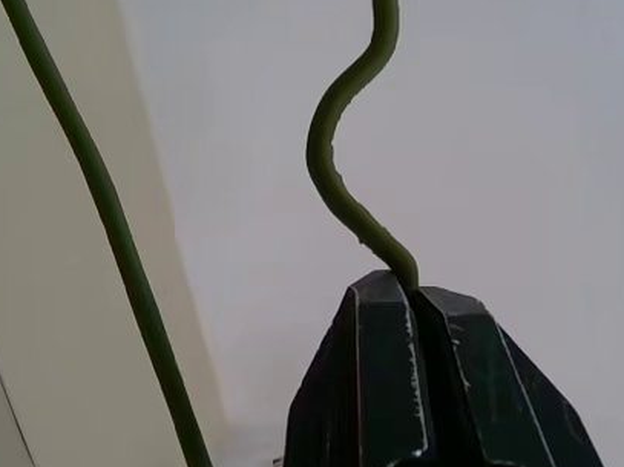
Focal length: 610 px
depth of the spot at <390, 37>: 88 mm
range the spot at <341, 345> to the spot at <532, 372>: 23 mm
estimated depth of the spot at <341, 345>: 73 mm
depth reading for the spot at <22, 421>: 321 mm
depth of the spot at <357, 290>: 81 mm
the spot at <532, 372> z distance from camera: 66 mm
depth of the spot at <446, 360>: 68 mm
